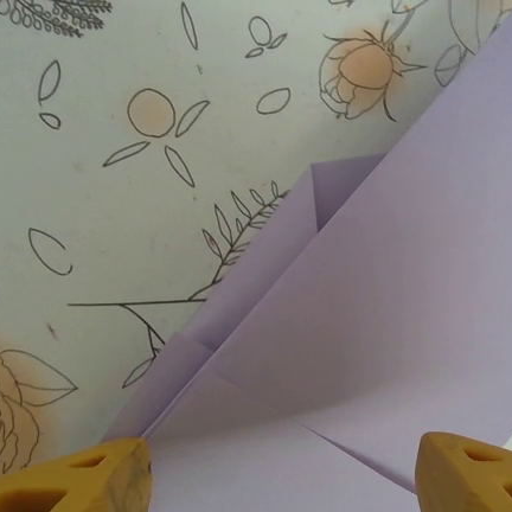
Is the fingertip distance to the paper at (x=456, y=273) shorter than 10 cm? yep
